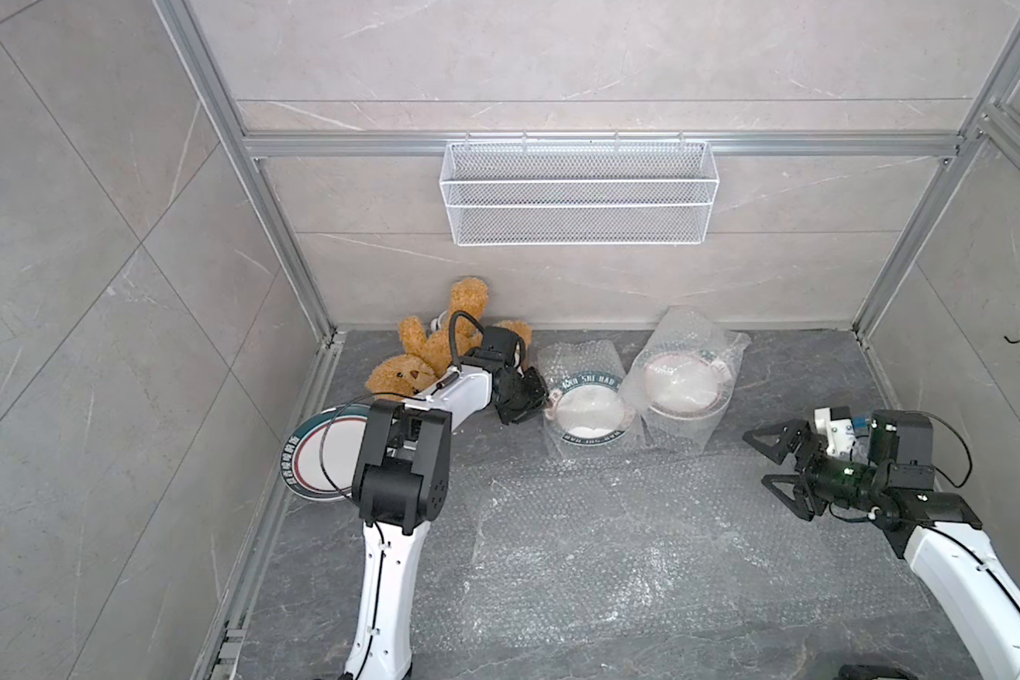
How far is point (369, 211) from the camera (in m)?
1.047
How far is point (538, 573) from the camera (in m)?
0.883
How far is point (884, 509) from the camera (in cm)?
60.2
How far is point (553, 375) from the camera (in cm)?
108.6
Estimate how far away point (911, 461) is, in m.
0.633
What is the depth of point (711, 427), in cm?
104.2
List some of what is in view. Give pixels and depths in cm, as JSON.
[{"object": "white wire mesh basket", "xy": [494, 201], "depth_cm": 101.8}]
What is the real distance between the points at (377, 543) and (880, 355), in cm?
111.2
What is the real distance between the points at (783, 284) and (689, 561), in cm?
61.9
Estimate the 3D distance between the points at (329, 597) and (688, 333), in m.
0.800
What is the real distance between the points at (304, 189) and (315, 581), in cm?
67.0
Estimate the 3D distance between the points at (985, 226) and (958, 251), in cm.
5.7
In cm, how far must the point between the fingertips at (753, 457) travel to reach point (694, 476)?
18.9
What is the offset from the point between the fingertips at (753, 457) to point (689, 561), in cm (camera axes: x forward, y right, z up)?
8.1, -7.6, -17.6
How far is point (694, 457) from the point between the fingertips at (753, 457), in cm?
21.1
